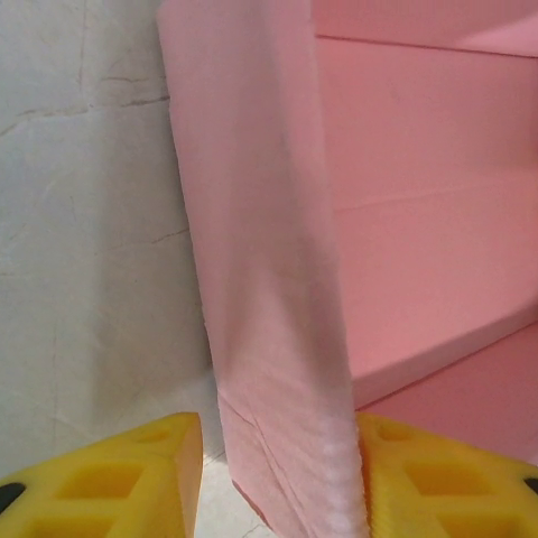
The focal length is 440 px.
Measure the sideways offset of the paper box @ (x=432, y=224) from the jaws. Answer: 0.049 m right
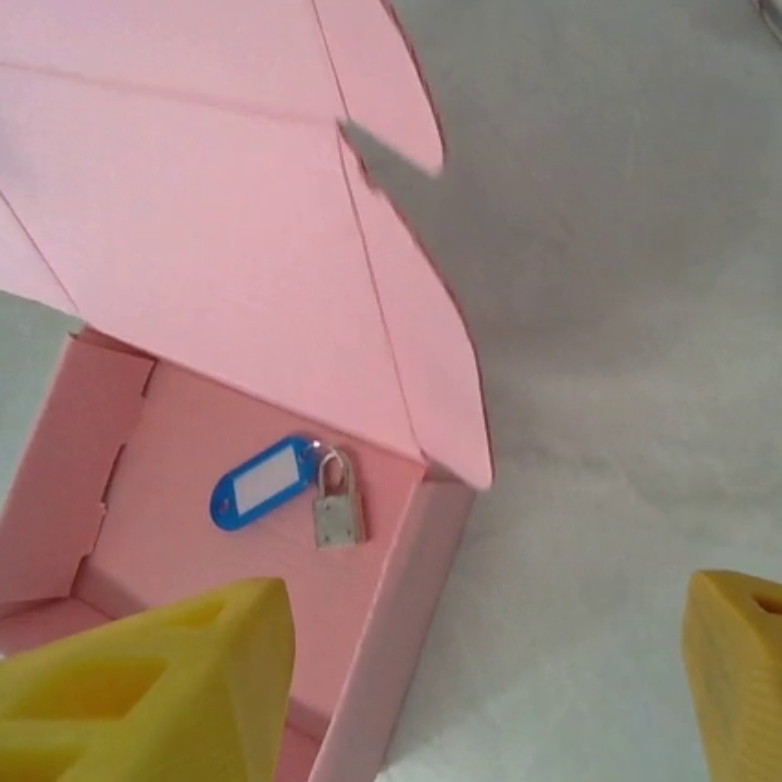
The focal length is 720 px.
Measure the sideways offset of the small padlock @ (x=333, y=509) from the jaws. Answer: 0.051 m left
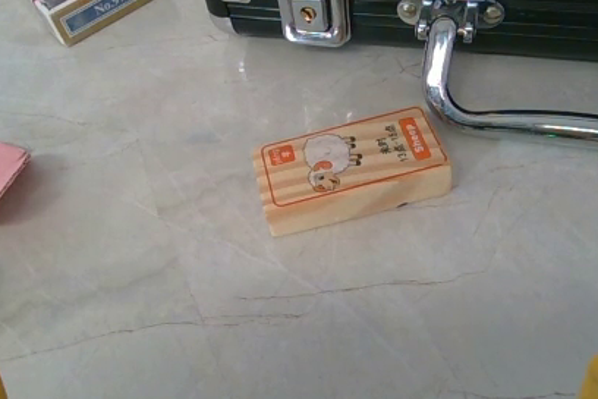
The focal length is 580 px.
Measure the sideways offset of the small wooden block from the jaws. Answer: 0.021 m right
